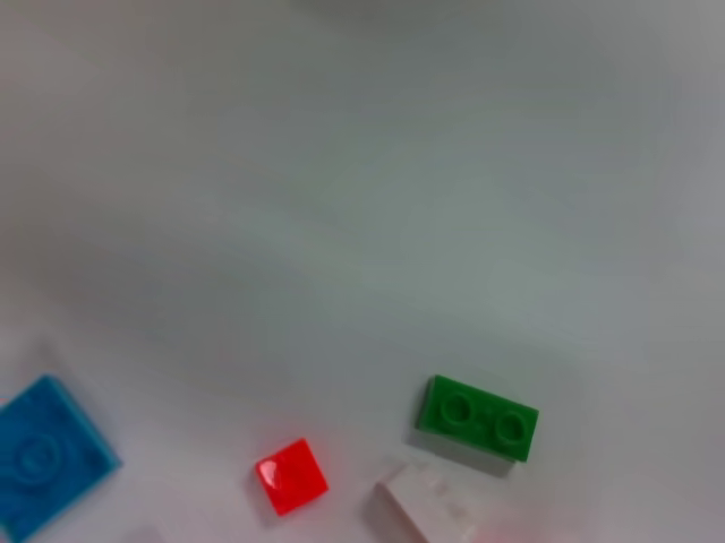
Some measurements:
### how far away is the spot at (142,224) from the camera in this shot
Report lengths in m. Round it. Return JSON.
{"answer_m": 0.21}

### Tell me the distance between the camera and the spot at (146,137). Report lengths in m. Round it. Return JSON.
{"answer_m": 0.21}

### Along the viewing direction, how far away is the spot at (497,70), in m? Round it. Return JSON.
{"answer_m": 0.23}

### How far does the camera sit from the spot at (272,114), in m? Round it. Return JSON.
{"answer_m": 0.22}

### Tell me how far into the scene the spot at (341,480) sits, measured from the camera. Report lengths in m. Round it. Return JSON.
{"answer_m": 0.20}

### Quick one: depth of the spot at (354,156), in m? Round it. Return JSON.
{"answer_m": 0.22}

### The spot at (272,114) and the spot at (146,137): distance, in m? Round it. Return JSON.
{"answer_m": 0.04}

